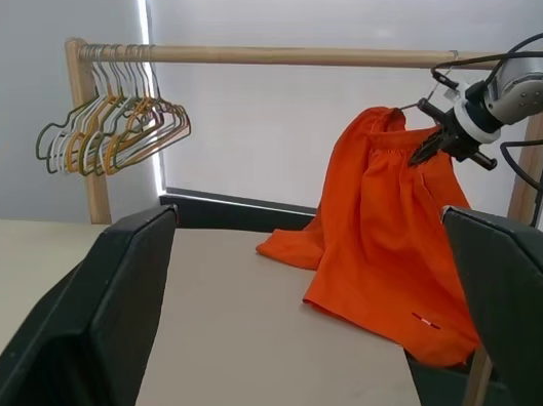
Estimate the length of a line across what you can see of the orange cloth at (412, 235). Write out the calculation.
True size ≈ 23.8 cm
Opposite edges: (349, 320), (455, 179)
Size in pixels = √((455 - 349)² + (320 - 179)²) = 176 px
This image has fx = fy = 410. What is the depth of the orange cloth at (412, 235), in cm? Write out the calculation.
Depth = focal length × true size / size in pixels = 410 × 23.8 / 176 = 55.4 cm
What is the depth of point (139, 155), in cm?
70.3
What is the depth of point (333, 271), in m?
0.562
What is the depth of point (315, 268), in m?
0.621
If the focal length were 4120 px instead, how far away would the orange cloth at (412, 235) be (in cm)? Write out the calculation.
Depth = focal length × true size / size in pixels = 4120 × 23.8 / 176 = 557.1 cm
